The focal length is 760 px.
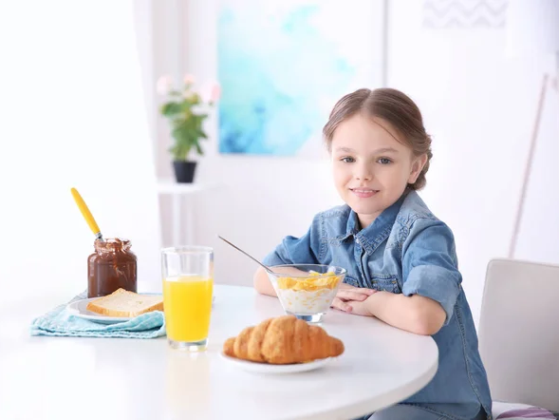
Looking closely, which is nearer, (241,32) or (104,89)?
(104,89)

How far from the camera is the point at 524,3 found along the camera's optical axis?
286 centimetres

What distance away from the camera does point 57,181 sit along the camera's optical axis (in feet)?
7.72

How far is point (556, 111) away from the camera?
11.1 ft

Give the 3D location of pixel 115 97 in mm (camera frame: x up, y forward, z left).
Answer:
(409, 2760, 598)

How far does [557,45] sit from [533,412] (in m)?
1.85

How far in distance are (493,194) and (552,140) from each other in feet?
1.16

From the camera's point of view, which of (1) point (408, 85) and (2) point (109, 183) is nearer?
(2) point (109, 183)

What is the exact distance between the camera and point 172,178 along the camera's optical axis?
4090 millimetres

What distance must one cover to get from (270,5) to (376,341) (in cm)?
304

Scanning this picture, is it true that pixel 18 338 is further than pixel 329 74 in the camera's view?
No

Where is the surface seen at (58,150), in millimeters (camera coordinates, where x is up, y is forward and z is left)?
(185, 2372, 691)

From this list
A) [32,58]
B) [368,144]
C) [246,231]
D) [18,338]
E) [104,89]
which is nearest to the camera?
[18,338]

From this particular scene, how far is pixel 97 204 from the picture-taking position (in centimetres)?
264

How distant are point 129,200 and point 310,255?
58.3 inches

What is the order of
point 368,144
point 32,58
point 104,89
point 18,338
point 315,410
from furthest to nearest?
point 104,89
point 32,58
point 368,144
point 18,338
point 315,410

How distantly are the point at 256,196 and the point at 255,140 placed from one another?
0.97 feet

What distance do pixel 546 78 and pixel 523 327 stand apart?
1.77 metres

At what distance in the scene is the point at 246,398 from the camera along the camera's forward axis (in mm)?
836

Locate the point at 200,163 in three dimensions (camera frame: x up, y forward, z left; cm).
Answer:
(25, 413, 43)

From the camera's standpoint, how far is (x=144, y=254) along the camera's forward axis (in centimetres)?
306

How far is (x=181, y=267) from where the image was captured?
1.02 m

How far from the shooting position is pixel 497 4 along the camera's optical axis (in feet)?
11.2
